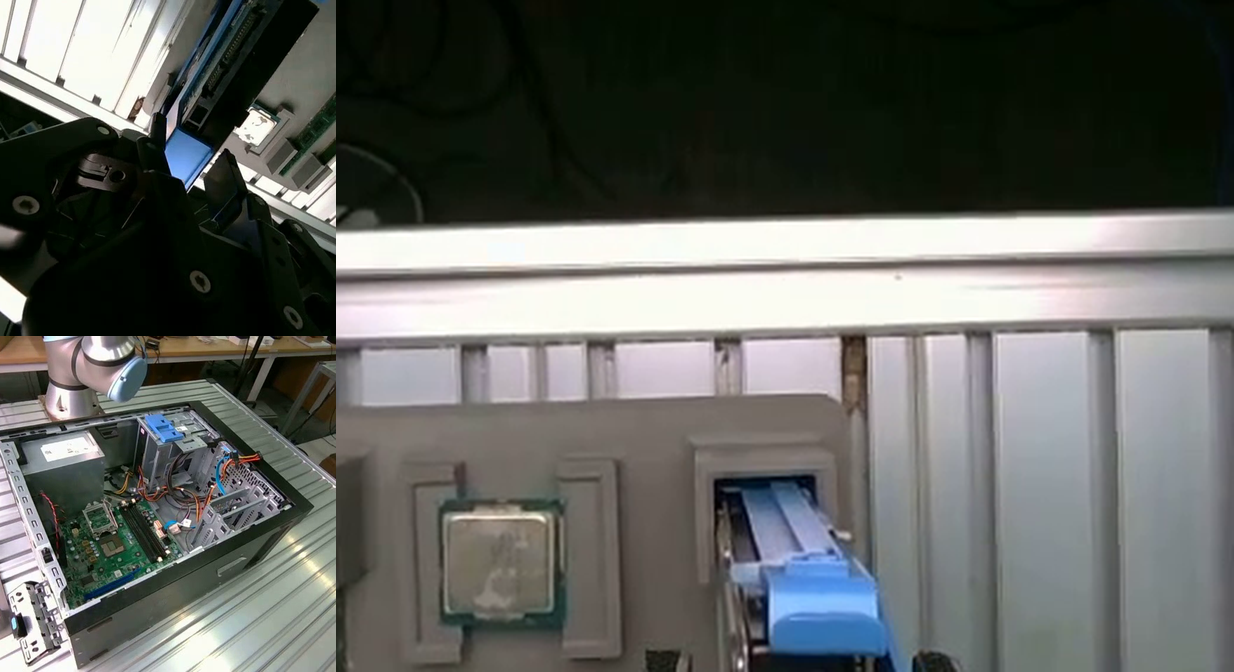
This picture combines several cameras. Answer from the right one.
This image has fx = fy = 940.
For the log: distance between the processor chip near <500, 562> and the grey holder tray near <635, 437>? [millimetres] 53 millimetres.
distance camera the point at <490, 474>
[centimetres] 27.7 centimetres.
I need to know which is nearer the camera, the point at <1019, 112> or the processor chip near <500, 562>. The processor chip near <500, 562>.
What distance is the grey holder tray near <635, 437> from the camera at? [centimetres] 28.4 centimetres.
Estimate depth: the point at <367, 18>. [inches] 43.2 inches.
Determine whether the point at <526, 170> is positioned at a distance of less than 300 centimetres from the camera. Yep.
